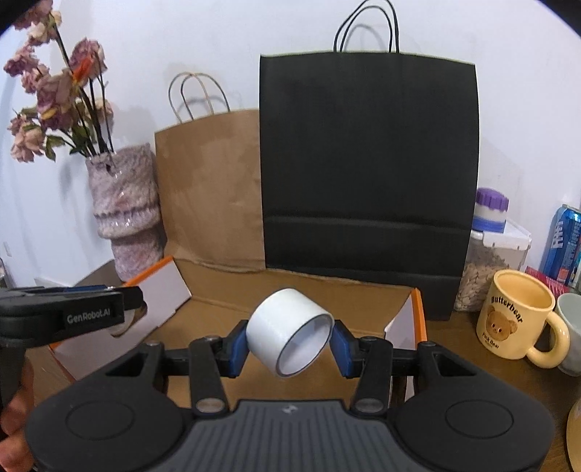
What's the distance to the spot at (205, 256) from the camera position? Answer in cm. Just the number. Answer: 41.2
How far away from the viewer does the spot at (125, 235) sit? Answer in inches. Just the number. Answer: 15.5
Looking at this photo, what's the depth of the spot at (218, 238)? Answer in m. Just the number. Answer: 0.396
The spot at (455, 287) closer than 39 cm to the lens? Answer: yes
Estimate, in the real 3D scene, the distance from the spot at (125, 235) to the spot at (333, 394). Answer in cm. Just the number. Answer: 39.2
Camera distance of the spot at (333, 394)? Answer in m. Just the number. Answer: 0.222
